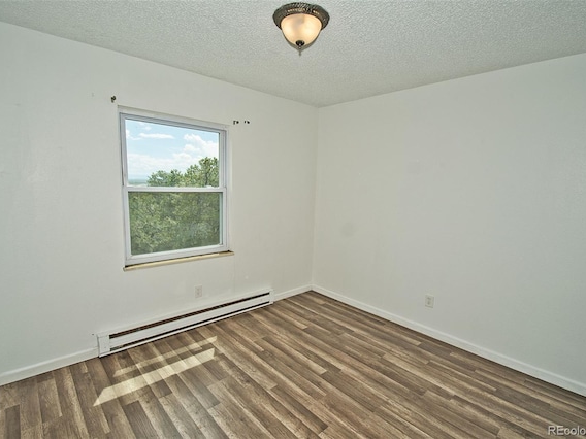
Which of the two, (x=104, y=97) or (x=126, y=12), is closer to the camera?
(x=126, y=12)

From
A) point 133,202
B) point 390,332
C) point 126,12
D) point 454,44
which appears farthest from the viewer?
point 390,332

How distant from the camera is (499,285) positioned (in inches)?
103

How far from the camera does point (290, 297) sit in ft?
12.9

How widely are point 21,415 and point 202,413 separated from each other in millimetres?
1130

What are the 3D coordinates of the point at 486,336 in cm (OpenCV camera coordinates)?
(172, 104, 271)

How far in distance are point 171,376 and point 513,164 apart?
10.5 feet

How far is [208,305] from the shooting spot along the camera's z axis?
3124 mm

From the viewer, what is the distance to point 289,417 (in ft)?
6.30

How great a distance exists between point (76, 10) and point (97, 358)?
8.31ft

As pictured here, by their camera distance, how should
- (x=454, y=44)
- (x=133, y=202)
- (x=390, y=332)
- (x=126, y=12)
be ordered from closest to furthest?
(x=126, y=12) < (x=454, y=44) < (x=133, y=202) < (x=390, y=332)

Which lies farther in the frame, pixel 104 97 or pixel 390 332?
pixel 390 332

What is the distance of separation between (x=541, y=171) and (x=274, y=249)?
8.68 ft

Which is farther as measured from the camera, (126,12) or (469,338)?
(469,338)

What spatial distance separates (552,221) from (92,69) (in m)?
3.72

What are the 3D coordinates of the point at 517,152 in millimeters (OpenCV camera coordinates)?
(1808, -545, 2458)

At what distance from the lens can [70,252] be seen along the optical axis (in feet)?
7.49

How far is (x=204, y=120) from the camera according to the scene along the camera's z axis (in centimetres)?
292

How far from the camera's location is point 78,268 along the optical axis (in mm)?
2330

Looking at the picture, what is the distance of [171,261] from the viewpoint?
2.85 meters

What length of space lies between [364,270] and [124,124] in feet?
9.58

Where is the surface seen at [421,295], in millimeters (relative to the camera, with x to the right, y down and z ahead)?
(1319, 782, 3108)

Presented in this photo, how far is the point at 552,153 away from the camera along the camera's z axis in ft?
7.57
